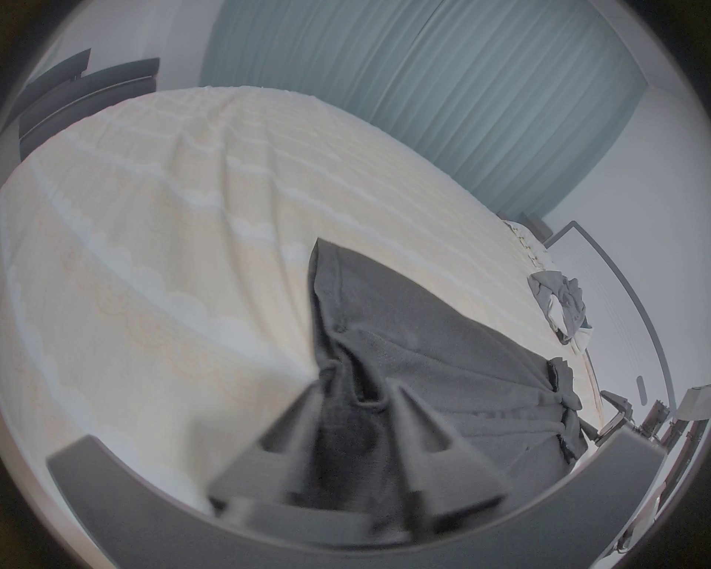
1. What's the distance from my viewpoint to pixel <370, 121>? Round it. Answer in a sentence.
It's 111 cm away.
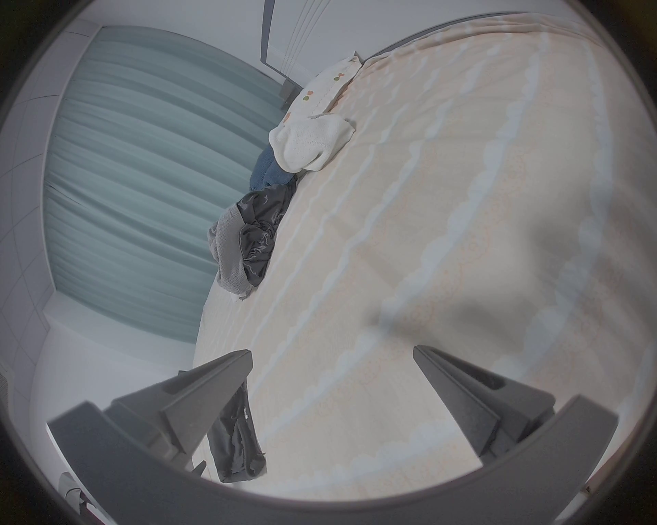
2. What's the distance from my viewpoint to pixel <389, 276>? Round it. Answer in a sentence.
It's 13 cm away.
